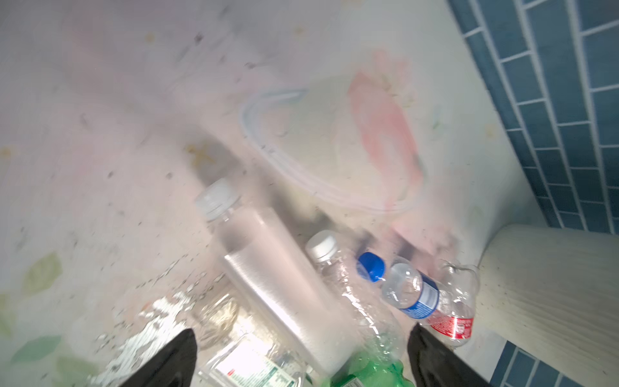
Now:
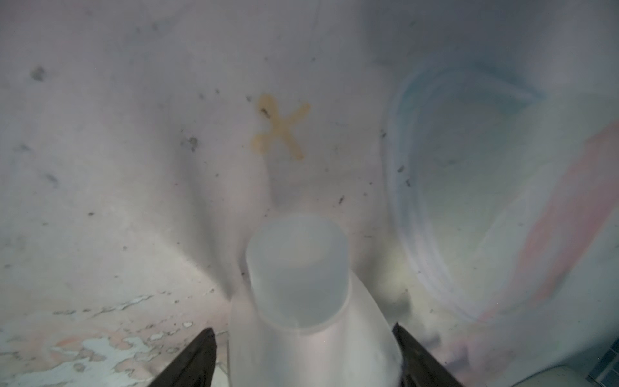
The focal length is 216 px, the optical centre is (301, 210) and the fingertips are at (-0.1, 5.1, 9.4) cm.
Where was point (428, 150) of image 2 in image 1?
[270, 133]
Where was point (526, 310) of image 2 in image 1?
[416, 190]
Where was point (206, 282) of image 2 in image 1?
[201, 242]
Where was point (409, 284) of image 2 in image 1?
[316, 203]
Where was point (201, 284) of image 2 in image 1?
[200, 244]
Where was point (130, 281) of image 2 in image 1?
[165, 254]
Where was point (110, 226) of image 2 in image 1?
[149, 226]
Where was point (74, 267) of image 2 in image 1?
[139, 254]
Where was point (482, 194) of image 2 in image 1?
[315, 139]
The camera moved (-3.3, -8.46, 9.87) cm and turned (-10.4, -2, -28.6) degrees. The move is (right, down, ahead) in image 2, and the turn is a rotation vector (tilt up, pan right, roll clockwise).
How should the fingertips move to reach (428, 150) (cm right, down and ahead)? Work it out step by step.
In image 1: (270, 133)
Lens distortion: small
Without the rotation = (270, 133) rotated by (10.4, 2, 28.6) degrees = (329, 83)
Disparity in x = 329 − 428 = -99 px
Pixels from centre = 329 − 301 = 28 px
Depth = (focal length × move right − pixels from centre × move ahead) / disparity = (216 × (-3.3) − 28 × 9.87) / (-99) = (-712.8 − 276.36) / (-99) = -989.16 / (-99) = 10.0 cm
Right of the camera ≈ 5.9 cm
Down from the camera ≈ -2.6 cm
From the fingertips = (right, down, depth) − fingertips = (5.9, -2.6, 10.0) − (-0.1, 5.1, 9.4) = (6.0, -7.7, 0.6) cm
Between the fingers? no
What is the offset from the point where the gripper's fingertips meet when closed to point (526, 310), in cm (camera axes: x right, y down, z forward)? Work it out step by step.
In image 1: (416, 190)
Lens distortion: small, but non-square pixels can throw off triangulation
Depth ≈ 20.9 cm
Right of the camera ≈ 21.9 cm
Down from the camera ≈ 8.8 cm
From the fingertips = (right, down, depth) − fingertips = (21.9, 8.8, 20.9) − (-0.1, 5.1, 9.4) = (22.0, 3.7, 11.5) cm
Between the fingers? no
